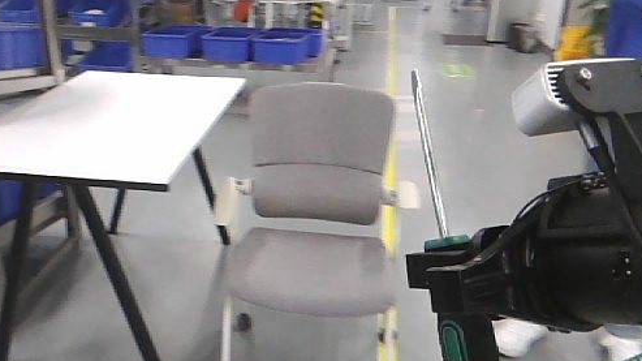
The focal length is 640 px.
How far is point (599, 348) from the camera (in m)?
2.10
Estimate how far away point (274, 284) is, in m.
1.71
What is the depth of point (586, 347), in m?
2.14
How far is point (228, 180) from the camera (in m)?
1.97
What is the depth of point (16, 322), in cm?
236.7
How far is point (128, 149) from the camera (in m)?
1.85
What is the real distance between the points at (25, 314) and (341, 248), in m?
1.25
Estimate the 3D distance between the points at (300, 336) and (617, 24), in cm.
134.6
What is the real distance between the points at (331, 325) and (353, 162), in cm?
61.1
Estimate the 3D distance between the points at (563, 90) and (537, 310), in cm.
10.1
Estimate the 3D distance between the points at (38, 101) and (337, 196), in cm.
111.5
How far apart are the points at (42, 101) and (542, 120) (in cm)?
222.0
